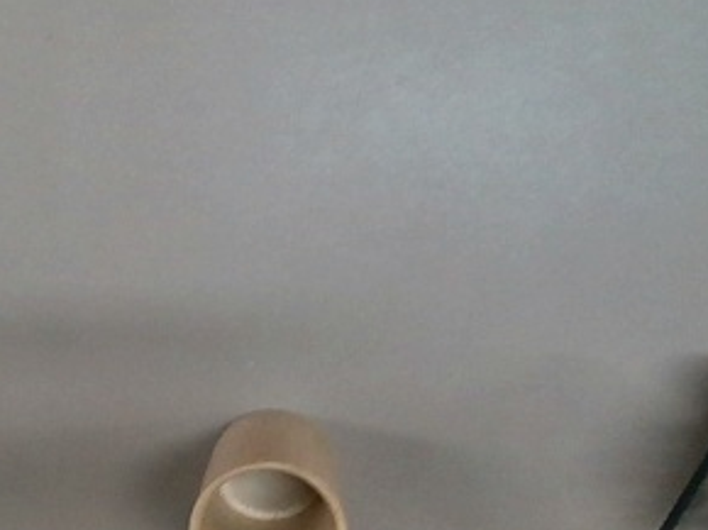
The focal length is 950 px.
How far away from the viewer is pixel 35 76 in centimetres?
58.2

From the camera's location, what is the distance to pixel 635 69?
23.77 inches

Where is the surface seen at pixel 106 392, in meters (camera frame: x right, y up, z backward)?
(-0.162, -0.083, -0.599)

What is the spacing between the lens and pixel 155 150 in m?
0.59

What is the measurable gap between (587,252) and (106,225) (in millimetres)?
301

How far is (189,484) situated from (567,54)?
14.04 inches

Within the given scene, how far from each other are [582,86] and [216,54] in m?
0.22

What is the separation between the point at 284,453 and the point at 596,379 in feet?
0.73

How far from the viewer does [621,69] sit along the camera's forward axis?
1.980 feet

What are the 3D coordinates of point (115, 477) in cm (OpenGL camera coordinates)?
(-15.8, -14.1, -60.4)

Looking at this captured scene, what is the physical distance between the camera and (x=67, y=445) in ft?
1.97

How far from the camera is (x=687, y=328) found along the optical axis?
61.9 cm

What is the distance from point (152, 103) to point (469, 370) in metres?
0.26

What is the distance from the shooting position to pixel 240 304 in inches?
23.65

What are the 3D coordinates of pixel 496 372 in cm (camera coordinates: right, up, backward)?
(8.8, -6.9, -61.4)

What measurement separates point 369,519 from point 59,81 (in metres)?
0.34

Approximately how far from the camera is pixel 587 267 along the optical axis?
61.2cm

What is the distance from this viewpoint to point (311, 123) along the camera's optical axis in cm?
59.5
